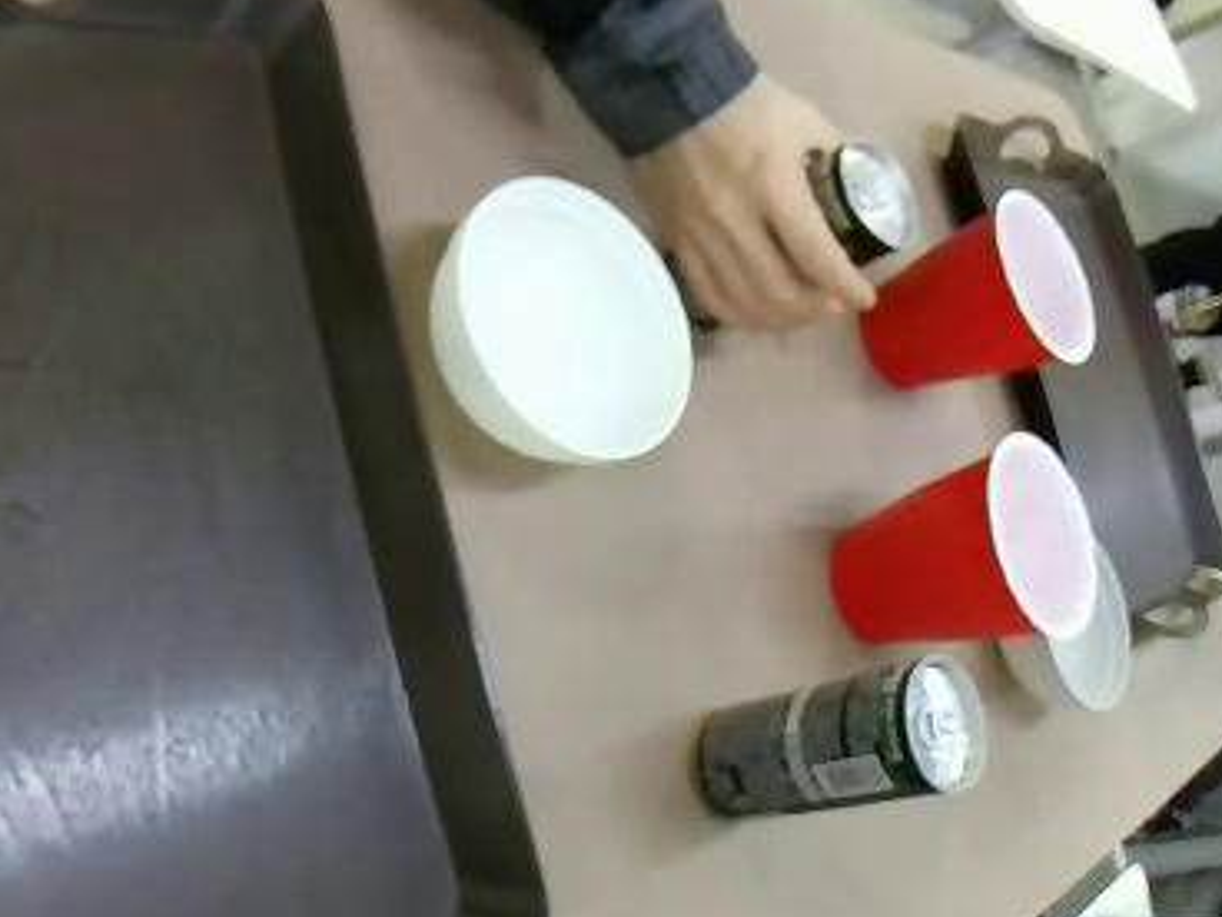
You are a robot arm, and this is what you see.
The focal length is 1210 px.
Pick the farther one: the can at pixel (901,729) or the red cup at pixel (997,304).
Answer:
the red cup
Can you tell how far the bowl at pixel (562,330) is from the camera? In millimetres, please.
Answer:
approx. 432 mm
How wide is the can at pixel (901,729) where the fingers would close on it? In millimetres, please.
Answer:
approx. 47 mm
